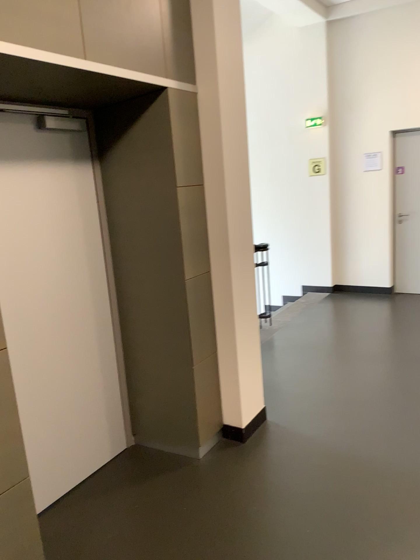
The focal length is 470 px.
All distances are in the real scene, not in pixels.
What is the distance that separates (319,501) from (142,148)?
2.02 m

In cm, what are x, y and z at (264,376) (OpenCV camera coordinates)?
(45, 83, 378)

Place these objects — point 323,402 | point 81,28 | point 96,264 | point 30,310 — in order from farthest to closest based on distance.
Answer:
point 323,402
point 96,264
point 30,310
point 81,28

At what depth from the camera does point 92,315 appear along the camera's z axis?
262 cm

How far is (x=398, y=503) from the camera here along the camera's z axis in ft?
7.36

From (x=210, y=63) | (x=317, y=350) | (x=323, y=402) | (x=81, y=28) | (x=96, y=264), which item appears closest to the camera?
(x=81, y=28)

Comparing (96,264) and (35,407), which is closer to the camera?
(35,407)

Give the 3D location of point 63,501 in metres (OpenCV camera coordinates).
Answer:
(-0.76, 1.19, 2.43)

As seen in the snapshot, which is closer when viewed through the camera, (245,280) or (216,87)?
(216,87)

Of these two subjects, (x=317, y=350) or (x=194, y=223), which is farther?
(x=317, y=350)

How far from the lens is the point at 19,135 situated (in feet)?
7.11

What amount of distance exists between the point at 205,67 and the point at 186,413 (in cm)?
193

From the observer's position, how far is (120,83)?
216cm

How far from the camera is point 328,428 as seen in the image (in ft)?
9.65

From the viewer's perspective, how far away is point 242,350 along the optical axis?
2.86 metres

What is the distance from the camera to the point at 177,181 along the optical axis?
2.47 m

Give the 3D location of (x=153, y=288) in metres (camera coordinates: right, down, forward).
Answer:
(-0.32, 0.09, 2.67)

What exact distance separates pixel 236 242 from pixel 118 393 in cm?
117

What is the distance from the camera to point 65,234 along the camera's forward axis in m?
2.44

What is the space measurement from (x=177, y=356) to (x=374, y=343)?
232 centimetres

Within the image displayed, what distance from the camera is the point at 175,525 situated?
7.29 feet

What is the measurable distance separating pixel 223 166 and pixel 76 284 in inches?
40.9

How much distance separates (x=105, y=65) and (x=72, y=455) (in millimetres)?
1975
